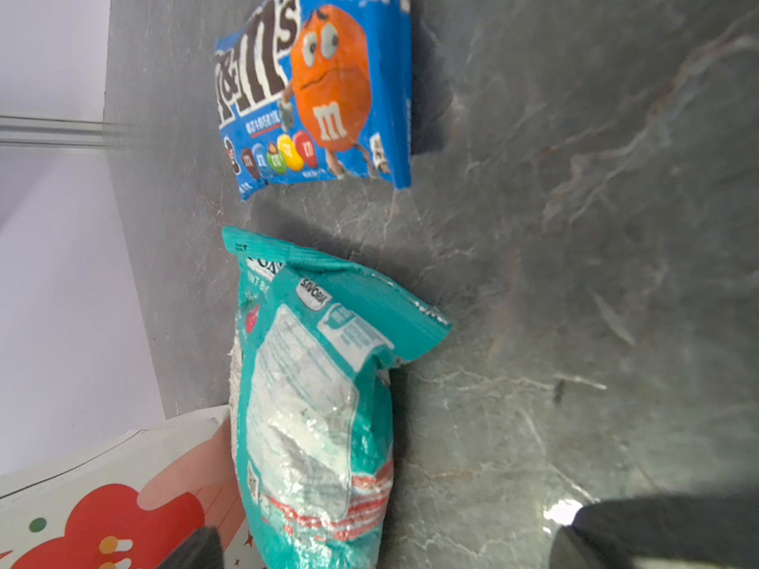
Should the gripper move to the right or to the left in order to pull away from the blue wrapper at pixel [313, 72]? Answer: right
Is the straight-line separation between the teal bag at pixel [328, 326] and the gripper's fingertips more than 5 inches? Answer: No.
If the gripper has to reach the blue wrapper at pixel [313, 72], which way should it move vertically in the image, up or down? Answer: up
